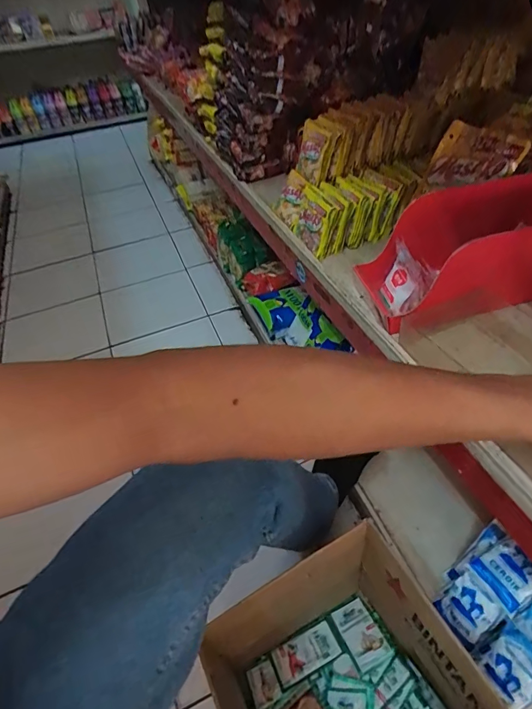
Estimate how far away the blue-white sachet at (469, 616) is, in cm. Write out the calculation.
Endpoints: (450, 583), (491, 631)
Actual span ≈ 9.1 cm
Apparent span = √((491 - 450)² + (631 - 583)²) = 63 px
Focal length ≈ 420 px
Distance from the camera = focal length × actual span / apparent span = 420 × 9.1 / 63 = 60.7 cm
